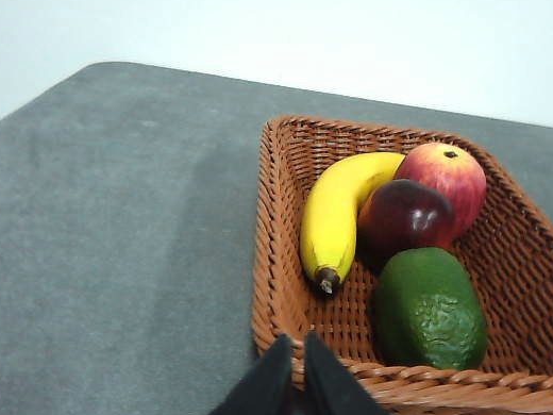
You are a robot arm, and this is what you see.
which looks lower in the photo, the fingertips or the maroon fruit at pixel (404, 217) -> the fingertips
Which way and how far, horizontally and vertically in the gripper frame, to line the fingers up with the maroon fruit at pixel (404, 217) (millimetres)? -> right by 67mm, down by 28mm
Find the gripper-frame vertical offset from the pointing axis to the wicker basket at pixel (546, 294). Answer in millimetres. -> down by 67mm
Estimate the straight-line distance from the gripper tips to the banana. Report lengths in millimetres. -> 194mm
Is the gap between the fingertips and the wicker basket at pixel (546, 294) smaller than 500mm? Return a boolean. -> true
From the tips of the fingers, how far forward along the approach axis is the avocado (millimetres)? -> 107mm
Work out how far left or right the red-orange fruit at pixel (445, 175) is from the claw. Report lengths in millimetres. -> right by 103mm
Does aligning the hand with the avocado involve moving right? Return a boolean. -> true
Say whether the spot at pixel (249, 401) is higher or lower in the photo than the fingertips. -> lower
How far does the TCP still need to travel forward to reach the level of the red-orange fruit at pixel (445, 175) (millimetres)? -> 232mm
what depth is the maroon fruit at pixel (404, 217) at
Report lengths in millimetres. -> 308mm
